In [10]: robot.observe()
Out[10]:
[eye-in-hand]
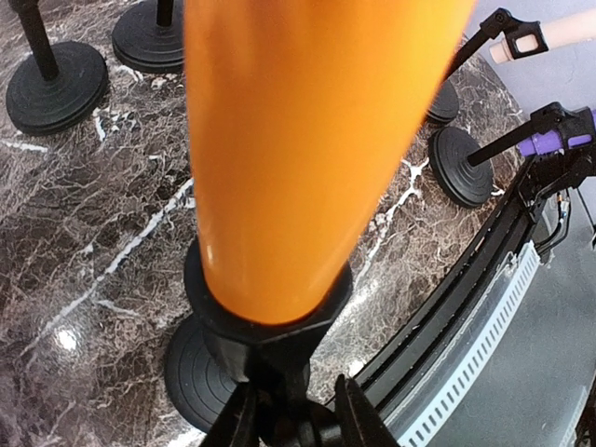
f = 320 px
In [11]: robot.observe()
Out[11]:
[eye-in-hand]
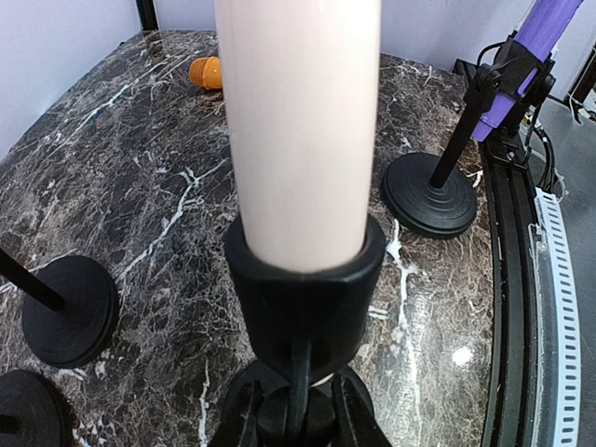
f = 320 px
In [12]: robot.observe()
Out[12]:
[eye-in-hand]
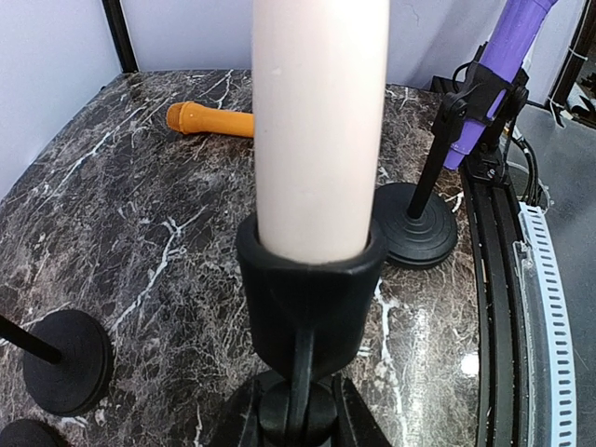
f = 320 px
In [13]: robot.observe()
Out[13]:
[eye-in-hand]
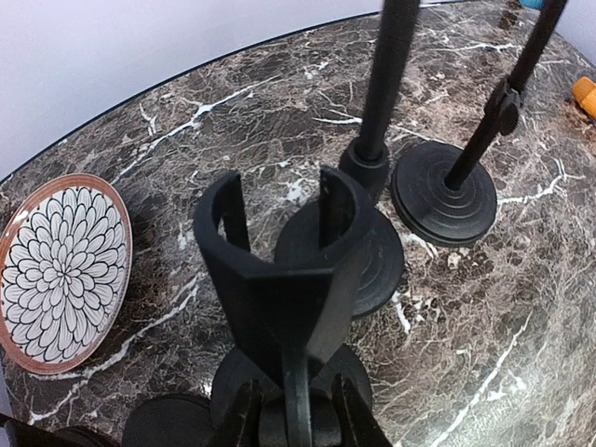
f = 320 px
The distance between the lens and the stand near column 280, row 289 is 6.2 cm.
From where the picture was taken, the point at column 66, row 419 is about 21.7 cm away.
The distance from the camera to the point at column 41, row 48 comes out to 26.8 cm.
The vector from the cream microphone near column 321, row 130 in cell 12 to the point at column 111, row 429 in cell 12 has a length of 30.0 cm.
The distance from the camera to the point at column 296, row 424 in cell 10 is 7.0 cm.
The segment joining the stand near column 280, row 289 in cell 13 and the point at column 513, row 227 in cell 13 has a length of 30.9 cm.
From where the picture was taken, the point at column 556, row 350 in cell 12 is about 23.4 cm away.
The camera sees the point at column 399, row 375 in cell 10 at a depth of 27.1 cm.
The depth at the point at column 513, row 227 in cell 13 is 27.0 cm.
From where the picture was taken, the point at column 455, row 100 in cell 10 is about 39.0 cm away.
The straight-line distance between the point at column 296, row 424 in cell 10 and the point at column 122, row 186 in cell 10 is 23.3 cm.
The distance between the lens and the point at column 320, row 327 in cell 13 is 6.9 cm.
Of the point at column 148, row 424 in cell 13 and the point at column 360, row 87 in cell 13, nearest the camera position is the point at column 148, row 424 in cell 13.
